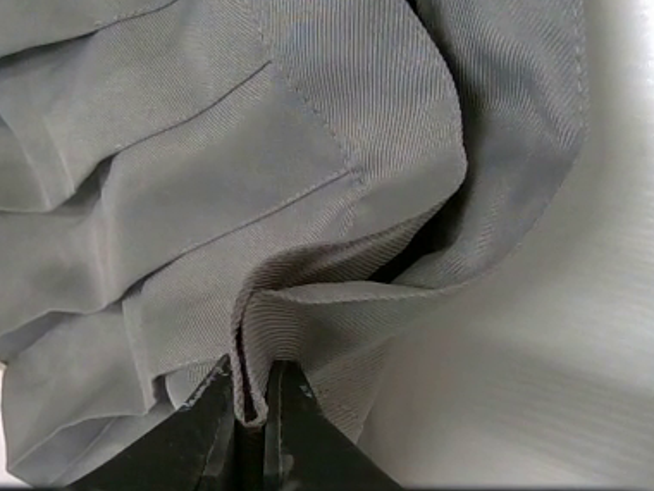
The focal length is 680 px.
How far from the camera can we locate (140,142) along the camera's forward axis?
25.7 cm

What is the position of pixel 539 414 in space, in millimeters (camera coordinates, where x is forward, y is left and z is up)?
(215, -68, -54)

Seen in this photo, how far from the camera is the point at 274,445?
9.3 cm

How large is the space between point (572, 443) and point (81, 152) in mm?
214

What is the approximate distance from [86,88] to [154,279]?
0.081m

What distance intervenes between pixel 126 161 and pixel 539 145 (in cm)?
15.7

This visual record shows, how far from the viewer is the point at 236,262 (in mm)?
234

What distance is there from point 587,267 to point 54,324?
25.1cm

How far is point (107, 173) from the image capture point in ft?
0.908

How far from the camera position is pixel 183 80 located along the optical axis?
0.785 feet

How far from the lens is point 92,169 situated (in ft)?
0.911

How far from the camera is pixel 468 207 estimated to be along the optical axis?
0.184m

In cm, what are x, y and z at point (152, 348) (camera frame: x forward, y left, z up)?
(25.3, 6.7, -4.0)

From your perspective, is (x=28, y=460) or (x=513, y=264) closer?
(x=513, y=264)

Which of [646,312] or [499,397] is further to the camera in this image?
[499,397]

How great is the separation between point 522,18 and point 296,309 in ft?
0.284

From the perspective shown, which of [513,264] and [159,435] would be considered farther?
[513,264]

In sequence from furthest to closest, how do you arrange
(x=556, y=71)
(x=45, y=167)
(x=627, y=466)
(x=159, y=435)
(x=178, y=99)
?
(x=45, y=167) → (x=178, y=99) → (x=627, y=466) → (x=556, y=71) → (x=159, y=435)

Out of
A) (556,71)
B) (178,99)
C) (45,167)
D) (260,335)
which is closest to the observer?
(260,335)

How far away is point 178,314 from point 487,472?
125mm

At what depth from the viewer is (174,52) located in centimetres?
24.0

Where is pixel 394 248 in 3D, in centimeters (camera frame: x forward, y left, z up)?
(17.8, -1.8, -0.1)

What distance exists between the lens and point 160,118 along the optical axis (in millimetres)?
248
